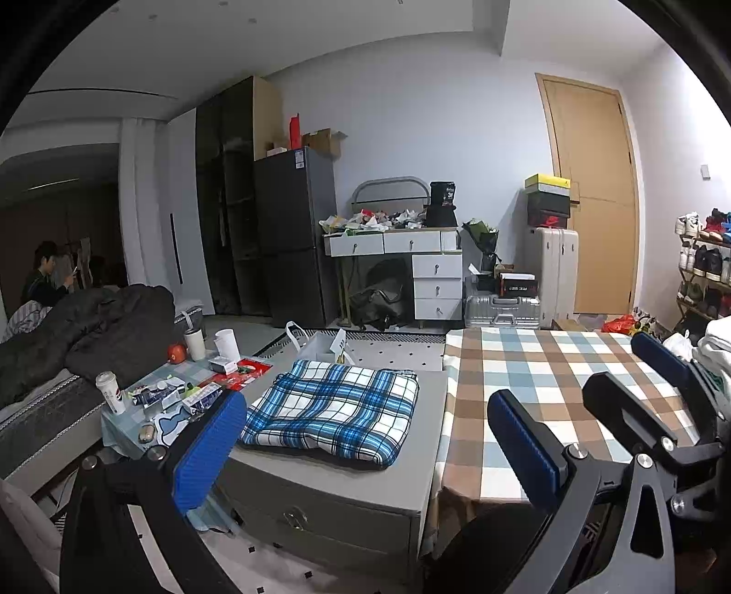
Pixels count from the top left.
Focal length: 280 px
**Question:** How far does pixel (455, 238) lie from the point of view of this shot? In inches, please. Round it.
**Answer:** 66 in

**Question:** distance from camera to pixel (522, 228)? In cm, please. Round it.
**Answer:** 186 cm

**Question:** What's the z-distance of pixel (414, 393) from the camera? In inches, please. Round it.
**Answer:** 17 in

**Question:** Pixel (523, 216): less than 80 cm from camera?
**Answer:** nope

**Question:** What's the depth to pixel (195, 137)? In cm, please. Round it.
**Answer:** 190 cm

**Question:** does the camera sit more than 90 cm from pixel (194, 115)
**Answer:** yep

